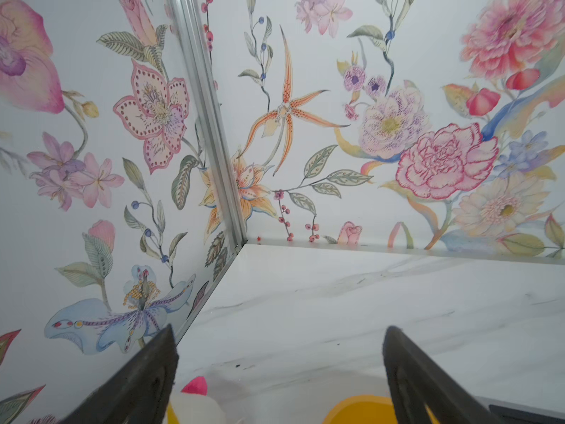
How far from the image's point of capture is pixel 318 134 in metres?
0.476

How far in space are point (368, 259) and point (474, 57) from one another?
35.3cm

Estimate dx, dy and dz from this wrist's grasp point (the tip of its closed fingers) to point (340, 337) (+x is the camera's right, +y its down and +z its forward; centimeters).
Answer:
(8.4, 11.8, 24.9)

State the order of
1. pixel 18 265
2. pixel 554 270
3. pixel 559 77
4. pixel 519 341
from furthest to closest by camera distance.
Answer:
pixel 554 270, pixel 559 77, pixel 519 341, pixel 18 265

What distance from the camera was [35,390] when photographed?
0.255m

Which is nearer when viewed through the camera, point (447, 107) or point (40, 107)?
point (40, 107)

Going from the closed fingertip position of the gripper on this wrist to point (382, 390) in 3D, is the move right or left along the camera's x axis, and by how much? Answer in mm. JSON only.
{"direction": "right", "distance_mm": 117}

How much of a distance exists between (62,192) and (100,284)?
12.1 cm

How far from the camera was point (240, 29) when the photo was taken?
427mm

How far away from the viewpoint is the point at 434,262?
0.445m

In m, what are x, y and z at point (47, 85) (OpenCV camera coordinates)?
(-0.254, -0.128, 0.250)

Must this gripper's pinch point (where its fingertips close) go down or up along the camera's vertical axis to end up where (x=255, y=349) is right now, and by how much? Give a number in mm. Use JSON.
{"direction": "down", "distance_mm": 134}

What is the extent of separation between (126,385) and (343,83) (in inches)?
18.53

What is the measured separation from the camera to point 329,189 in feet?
1.700

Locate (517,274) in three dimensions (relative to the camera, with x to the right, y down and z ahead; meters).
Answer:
(0.387, 0.096, 0.398)

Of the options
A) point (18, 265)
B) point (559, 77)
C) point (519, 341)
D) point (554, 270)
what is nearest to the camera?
point (18, 265)

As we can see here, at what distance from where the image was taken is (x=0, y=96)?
218 millimetres

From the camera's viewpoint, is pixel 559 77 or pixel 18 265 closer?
pixel 18 265

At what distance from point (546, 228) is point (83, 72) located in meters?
0.761

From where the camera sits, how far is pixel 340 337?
344mm

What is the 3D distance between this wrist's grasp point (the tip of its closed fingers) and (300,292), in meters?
0.343

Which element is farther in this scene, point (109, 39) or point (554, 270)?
point (554, 270)

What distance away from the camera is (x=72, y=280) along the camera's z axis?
283mm

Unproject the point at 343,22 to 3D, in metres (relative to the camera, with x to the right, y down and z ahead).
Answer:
(0.101, -0.293, 0.387)

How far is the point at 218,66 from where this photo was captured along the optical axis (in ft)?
1.528

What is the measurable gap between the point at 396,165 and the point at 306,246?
9.97 inches

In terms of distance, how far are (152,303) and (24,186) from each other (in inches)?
9.17
